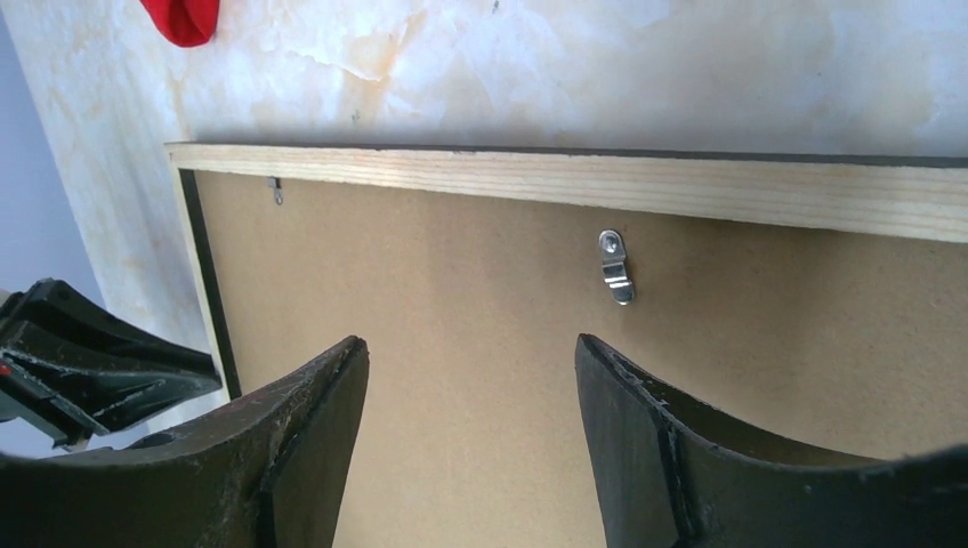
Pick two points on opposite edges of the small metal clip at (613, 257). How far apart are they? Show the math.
Actual span ~ 2.4 cm
Endpoints: (607, 229), (623, 304)
Apparent span = sqrt((623 - 607)**2 + (304 - 229)**2) = 77 px
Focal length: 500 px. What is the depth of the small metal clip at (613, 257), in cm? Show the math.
Depth = focal length * actual span / apparent span = 500 * 2.4 / 77 = 15.6 cm
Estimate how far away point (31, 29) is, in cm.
47.8
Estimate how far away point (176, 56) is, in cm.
31.3
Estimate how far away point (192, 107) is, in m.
0.32
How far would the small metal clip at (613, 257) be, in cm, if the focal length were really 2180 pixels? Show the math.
Depth = focal length * actual span / apparent span = 2180 * 2.4 / 77 = 67.9 cm
